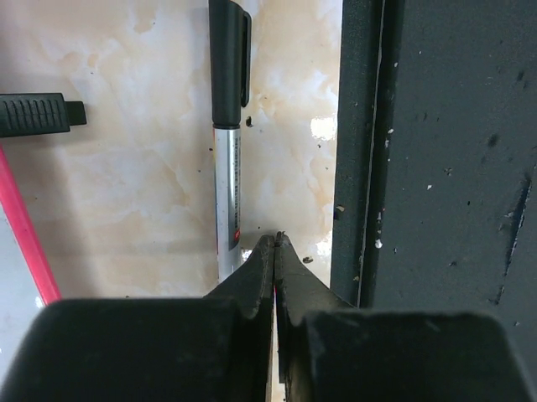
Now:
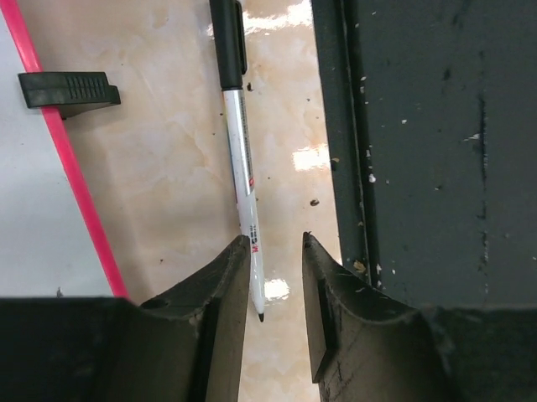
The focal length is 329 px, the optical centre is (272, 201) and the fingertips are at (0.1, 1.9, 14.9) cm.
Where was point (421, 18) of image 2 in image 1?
[479, 66]
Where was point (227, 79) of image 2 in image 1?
[221, 116]
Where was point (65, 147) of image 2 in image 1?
[6, 185]
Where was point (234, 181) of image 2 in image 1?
[217, 230]
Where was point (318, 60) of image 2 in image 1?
[338, 100]
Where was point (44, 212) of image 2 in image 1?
out of view
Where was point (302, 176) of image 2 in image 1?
[298, 230]
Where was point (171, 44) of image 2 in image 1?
[156, 56]
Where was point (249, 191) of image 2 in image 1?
[233, 245]
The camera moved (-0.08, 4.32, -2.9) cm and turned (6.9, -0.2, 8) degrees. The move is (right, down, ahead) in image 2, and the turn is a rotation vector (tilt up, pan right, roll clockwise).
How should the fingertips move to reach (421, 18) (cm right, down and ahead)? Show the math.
Same point in image 1: (479, 66)
Lens distortion: small
With the camera's turn undone = (479, 66) rotated by (-6.9, 0.2, -8) degrees = (454, 84)
Parallax in y = 84 − 18 = 66 px
Pixels from centre = 84 − 201 = -117 px
Depth = (focal length × move down − pixels from centre × move ahead) ÷ parallax = (329 × 4.32 − (-117) × (-2.9)) ÷ 66 = (1421.28 − 339.3) ÷ 66 = 1081.98 ÷ 66 = 16.4 cm
Right of the camera ≈ 7.5 cm
Down from the camera ≈ -9.3 cm
Offset = (right, down, depth) − fingertips = (7.5, -9.3, 16.4) − (0.1, 1.9, 14.9) = (7.4, -11.2, 1.5) cm
Between the fingers? no
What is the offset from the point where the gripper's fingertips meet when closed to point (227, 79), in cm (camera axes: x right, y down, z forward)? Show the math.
Same point in image 1: (221, 116)
Lens distortion: small
With the camera's turn undone = (221, 116) rotated by (-6.9, 0.2, -8) degrees = (215, 165)
Parallax in y = 165 − 79 = 86 px
Pixels from centre = 165 − 201 = -36 px
Depth = (focal length × move down − pixels from centre × move ahead) ÷ parallax = (329 × 4.32 − (-36) × (-2.9)) ÷ 86 = (1421.28 − 104.4) ÷ 86 = 1316.88 ÷ 86 = 15.3 cm
Right of the camera = (x − centre x) × depth ÷ focal length = (227 − 272) × 15.3 ÷ 329 = -2.1 cm
Down from the camera = (y − centre y) × depth ÷ focal length = (79 − 201) × 15.3 ÷ 329 = -5.7 cm
Offset = (right, down, depth) − fingertips = (-2.1, -5.7, 15.3) − (0.1, 1.9, 14.9) = (-2.2, -7.6, 0.4) cm
Between the fingers? no
